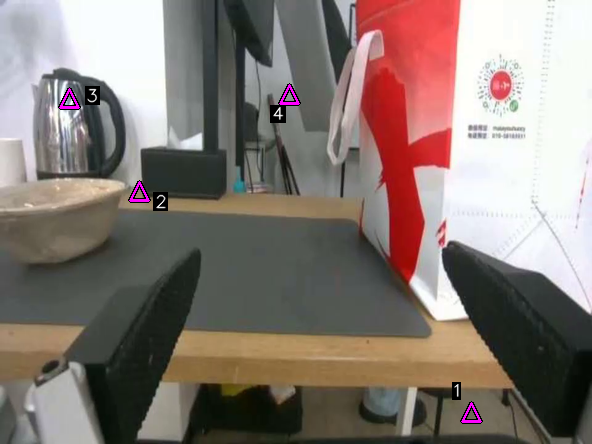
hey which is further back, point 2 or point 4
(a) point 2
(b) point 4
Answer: b
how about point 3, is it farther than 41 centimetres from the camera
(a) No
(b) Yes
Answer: b
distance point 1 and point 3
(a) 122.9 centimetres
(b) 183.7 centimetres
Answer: b
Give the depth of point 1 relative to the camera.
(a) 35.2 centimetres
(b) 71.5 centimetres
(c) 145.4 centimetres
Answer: c
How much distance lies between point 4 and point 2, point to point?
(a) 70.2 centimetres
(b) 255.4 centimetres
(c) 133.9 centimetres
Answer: b
